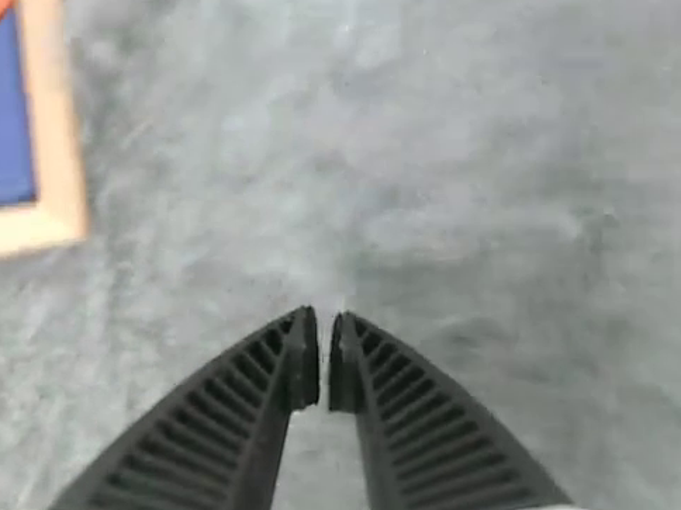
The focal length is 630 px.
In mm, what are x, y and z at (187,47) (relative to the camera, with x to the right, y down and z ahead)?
(-42, -58, 176)

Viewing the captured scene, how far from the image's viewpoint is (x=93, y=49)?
17.4 cm

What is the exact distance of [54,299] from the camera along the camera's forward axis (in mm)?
168

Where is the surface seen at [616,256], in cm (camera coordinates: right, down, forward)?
(7.8, 0.0, 17.6)

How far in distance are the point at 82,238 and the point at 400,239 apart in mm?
81

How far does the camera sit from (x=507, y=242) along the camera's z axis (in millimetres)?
175

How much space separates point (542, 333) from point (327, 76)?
9.3cm

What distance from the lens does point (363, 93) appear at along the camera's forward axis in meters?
0.177

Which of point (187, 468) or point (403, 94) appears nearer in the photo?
point (187, 468)

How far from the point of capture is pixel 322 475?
0.549ft

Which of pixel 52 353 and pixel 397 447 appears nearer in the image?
pixel 397 447

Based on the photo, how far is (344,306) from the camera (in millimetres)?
171

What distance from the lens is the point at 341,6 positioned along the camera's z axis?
17.9cm

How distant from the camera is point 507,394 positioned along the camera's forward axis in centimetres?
17.2

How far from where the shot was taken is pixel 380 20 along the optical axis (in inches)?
7.04

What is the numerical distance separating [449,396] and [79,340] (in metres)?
0.107

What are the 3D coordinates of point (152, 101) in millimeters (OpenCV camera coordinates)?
(-51, -42, 174)

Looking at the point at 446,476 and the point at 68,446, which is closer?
the point at 446,476

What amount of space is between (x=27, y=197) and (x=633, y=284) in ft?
0.532

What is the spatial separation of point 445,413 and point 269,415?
0.093ft

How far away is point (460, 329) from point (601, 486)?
56mm
